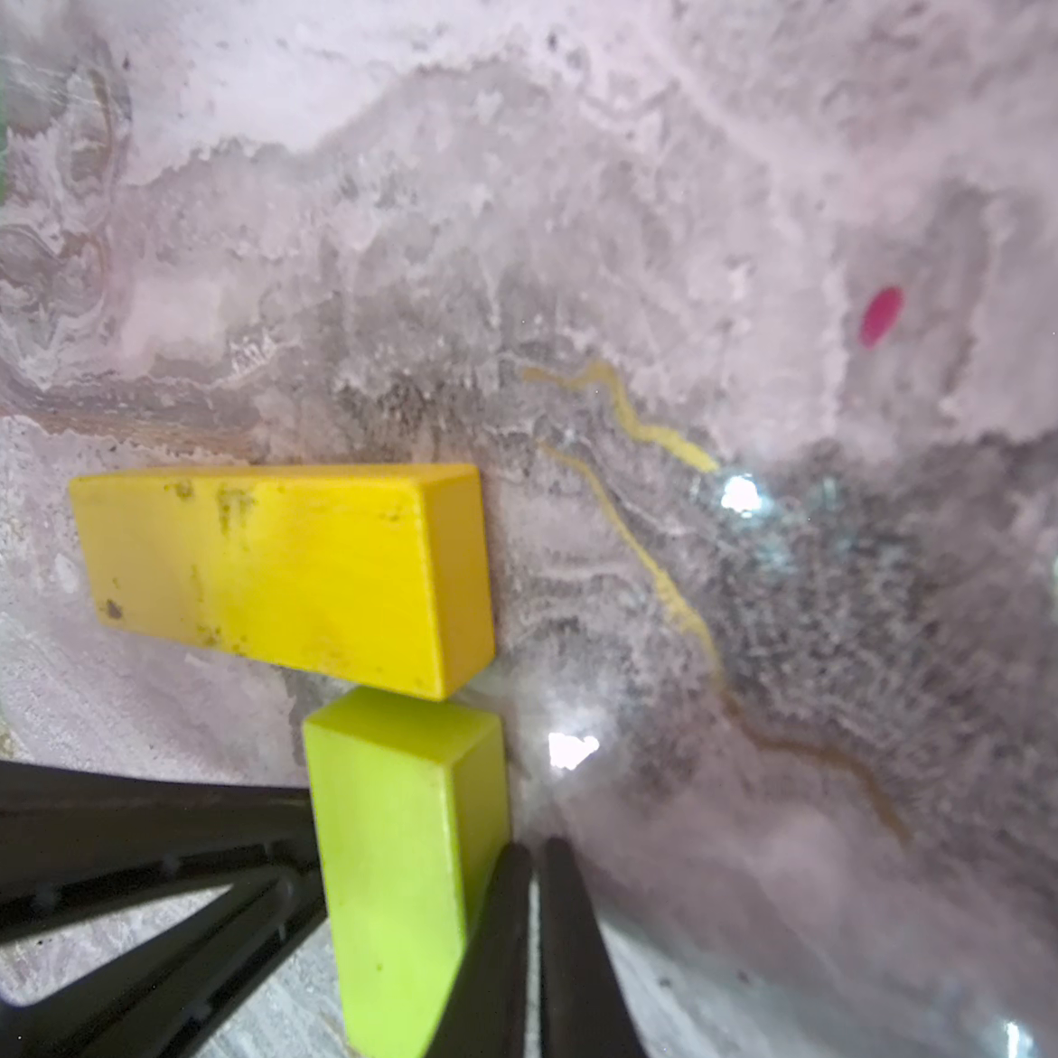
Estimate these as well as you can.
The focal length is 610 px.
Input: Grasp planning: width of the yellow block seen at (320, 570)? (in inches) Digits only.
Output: 1.2
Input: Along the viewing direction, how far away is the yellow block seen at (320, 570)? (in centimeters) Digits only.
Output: 8.8
